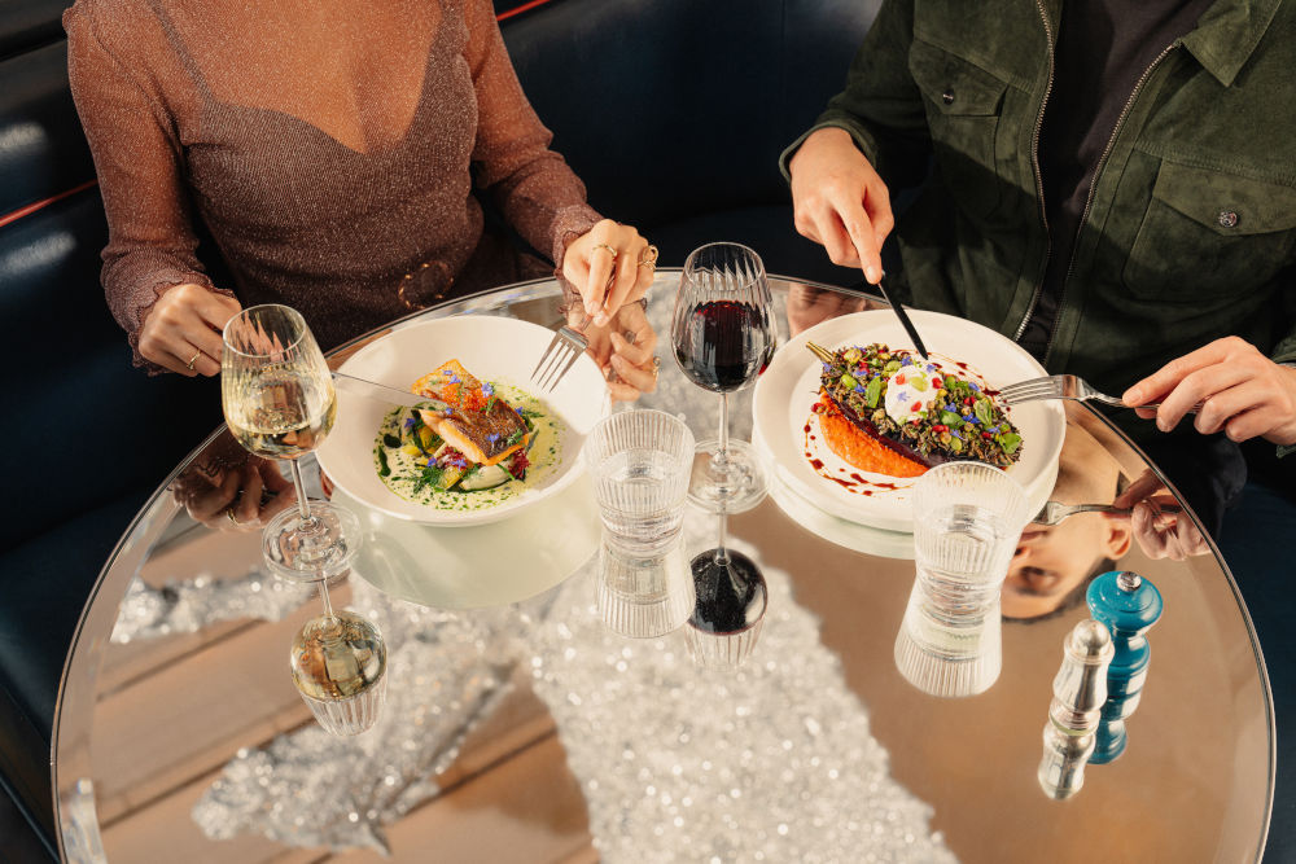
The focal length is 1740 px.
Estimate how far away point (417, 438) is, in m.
1.458
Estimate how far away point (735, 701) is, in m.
1.318
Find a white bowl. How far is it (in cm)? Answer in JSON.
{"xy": [486, 364], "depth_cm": 155.9}
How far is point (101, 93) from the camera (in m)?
1.533
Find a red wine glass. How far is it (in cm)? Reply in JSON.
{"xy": [723, 363], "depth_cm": 134.6}
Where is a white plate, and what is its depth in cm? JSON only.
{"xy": [944, 343], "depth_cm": 155.7}
